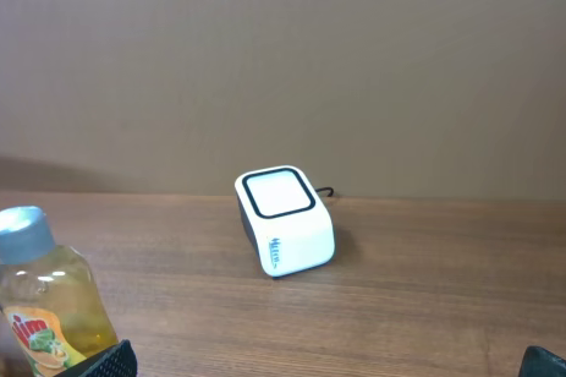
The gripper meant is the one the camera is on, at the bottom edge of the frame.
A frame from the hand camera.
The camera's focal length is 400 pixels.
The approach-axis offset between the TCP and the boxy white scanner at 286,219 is 32.9 centimetres.
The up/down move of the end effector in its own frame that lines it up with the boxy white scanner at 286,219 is 11.2 centimetres down.
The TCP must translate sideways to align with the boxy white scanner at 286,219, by 4.7 centimetres to the left.
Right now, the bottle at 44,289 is 22.8 centimetres from the gripper tips.
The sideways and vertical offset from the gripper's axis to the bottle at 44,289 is 17.5 centimetres to the left and 6.9 centimetres down.
